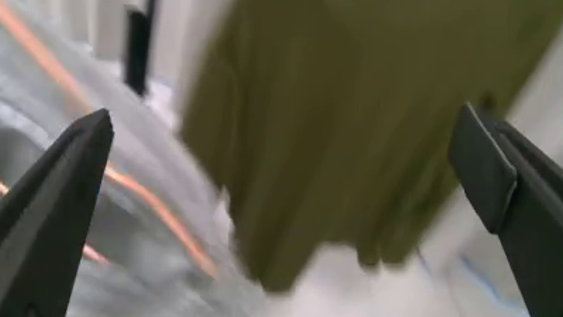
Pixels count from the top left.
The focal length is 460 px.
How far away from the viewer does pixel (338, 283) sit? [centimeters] The depth is 133 cm.
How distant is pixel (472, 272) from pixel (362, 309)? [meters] It's about 0.41 m.
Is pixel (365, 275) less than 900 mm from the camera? No
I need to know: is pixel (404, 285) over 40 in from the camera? Yes
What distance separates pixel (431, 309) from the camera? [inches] It's 53 in away.
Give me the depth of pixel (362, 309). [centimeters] 129 cm.
